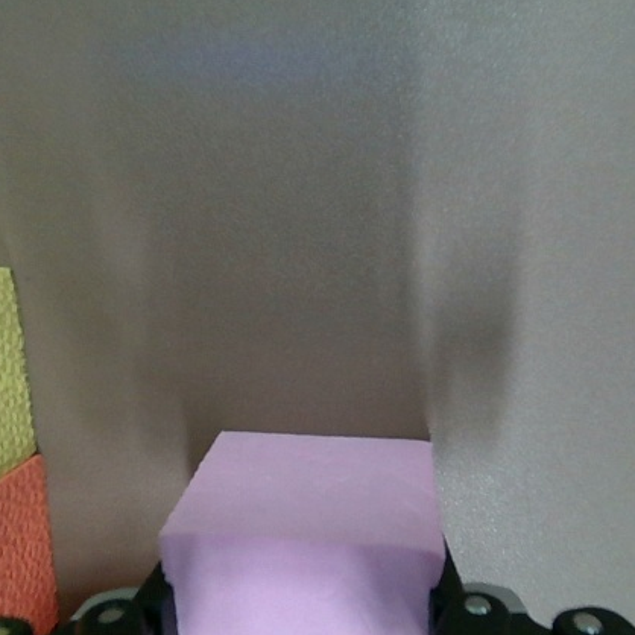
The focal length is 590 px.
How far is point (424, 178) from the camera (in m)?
0.16
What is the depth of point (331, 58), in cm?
15.9
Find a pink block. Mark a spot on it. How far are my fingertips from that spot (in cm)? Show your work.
Where the fingertips would meet: at (311, 547), depth ≈ 16.4 cm
Pink block: at (304, 543), depth ≈ 12.0 cm
Ahead = object depth − fingertip depth = 12.0 − 16.4 = -4.4 cm
Right of the fingertips ≈ 0.2 cm
Down from the fingertips ≈ -1.7 cm
Straight-line distance = √(ahead² + right² + down²) = √((-4.4)² + 0.2² + (-1.7)²) = 4.7 cm
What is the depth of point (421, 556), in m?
0.12
